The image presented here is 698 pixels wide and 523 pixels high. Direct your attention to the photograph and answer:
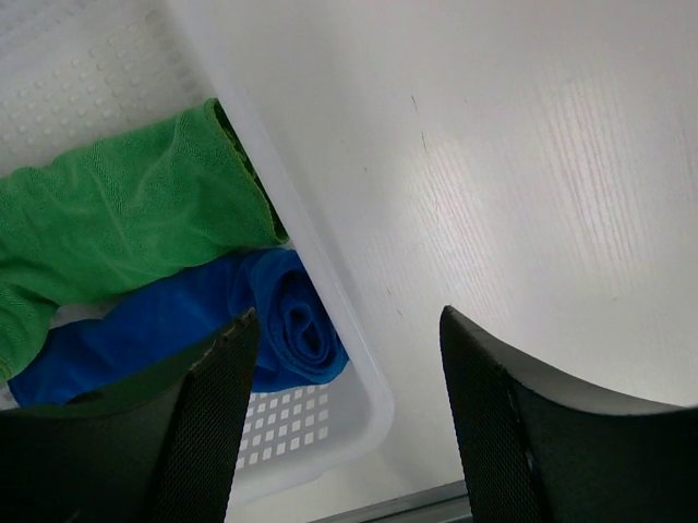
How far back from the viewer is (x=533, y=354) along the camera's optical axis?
1.142ft

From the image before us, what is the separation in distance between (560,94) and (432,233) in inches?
5.01

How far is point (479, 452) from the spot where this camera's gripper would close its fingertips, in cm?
6.2

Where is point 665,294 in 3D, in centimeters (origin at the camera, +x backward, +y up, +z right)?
(-32.8, -2.3, 24.4)

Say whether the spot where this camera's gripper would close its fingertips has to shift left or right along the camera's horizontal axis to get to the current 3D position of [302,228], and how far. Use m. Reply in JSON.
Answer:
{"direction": "left", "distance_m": 0.024}

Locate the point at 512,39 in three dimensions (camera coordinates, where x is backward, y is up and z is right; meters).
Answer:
(-0.278, 0.148, 0.105)

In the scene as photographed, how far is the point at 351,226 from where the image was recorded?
0.320 m

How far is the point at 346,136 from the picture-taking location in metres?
0.300

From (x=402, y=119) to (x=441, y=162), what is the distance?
41 mm

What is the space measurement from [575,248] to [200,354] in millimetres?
301

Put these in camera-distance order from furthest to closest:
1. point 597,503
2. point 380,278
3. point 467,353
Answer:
point 380,278
point 467,353
point 597,503

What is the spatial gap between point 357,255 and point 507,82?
160mm

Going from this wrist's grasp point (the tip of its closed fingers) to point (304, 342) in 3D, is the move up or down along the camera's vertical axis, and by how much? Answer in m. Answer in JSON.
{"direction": "down", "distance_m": 0.028}

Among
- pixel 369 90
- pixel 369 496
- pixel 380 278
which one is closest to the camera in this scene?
pixel 369 90

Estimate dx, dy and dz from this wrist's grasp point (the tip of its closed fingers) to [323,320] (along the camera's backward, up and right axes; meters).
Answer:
(-0.102, -0.015, -0.015)

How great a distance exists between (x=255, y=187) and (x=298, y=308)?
0.253ft

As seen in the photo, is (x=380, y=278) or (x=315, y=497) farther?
(x=315, y=497)

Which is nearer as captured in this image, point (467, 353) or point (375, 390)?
point (467, 353)

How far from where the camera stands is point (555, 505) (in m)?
0.070

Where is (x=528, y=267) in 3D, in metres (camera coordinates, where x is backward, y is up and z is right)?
(-0.325, -0.002, 0.134)

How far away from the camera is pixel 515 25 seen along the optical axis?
27.5 centimetres

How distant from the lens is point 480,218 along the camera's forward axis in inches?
12.39

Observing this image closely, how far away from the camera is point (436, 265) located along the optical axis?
1.074 feet

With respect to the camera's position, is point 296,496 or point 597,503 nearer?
point 597,503

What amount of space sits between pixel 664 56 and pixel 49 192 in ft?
1.364

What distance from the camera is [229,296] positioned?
299mm

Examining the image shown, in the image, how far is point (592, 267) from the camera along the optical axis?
323mm
